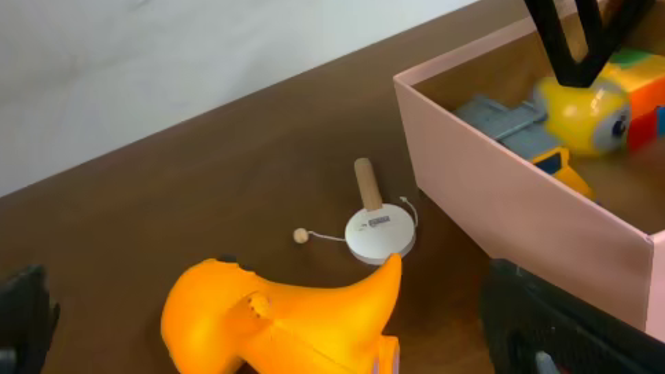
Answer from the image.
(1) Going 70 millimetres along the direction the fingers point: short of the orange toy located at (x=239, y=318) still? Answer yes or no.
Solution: yes
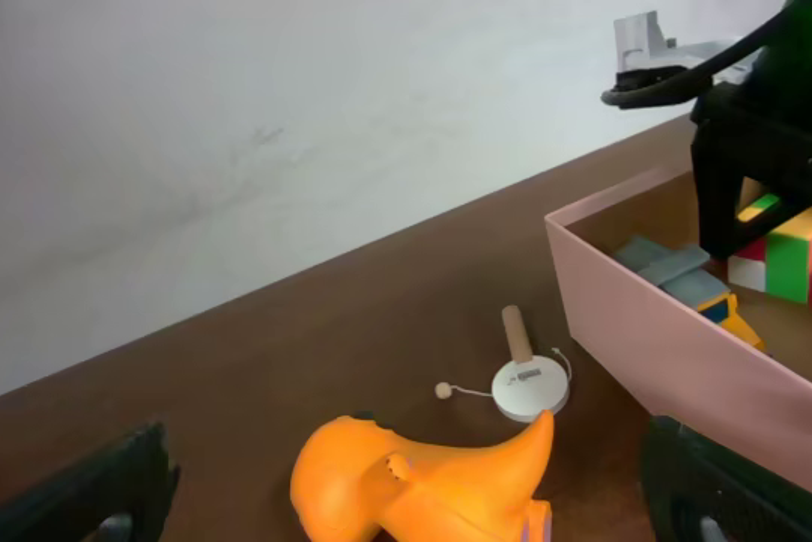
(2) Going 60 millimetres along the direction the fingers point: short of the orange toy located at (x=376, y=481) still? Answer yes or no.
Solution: yes
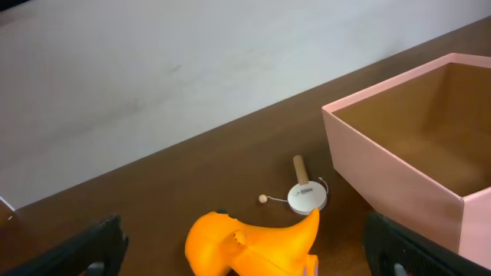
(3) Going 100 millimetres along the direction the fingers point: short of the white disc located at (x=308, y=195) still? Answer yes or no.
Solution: yes
